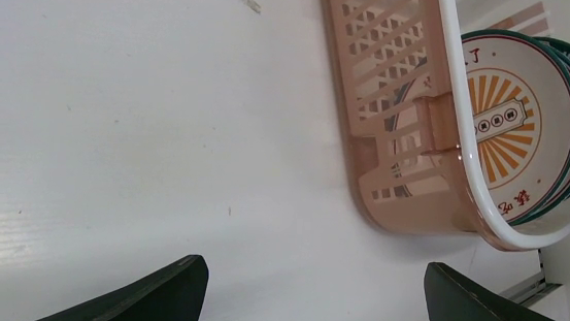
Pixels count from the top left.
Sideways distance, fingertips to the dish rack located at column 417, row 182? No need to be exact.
To be in line with the dish rack, the fingertips should slide 3 inches to the right.
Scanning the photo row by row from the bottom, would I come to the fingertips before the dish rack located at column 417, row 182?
Yes.
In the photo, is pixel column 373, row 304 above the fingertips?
No.
